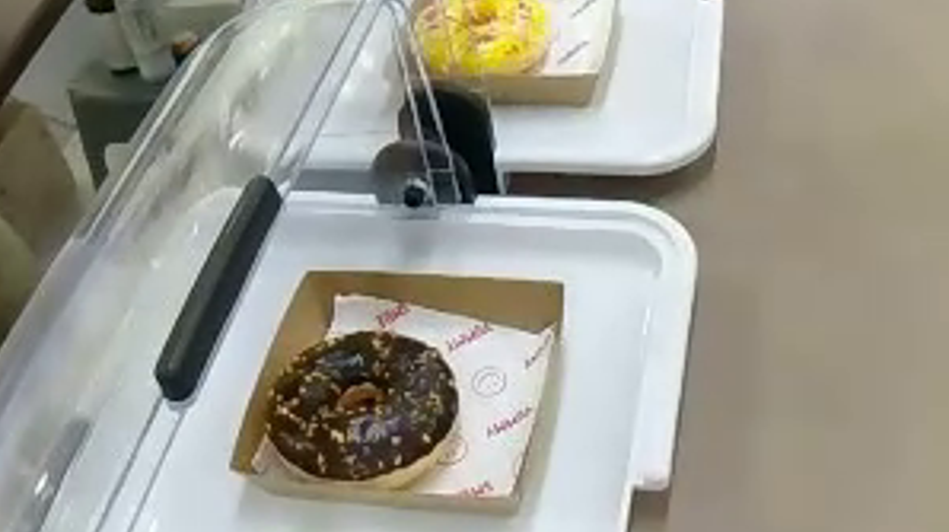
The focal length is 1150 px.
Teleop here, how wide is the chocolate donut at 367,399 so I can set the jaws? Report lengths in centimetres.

9.0 centimetres

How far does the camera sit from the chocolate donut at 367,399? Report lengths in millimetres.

548 millimetres

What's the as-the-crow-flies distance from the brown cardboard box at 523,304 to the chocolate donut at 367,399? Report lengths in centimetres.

9.7 centimetres

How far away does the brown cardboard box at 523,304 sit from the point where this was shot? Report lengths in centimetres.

59.0 centimetres

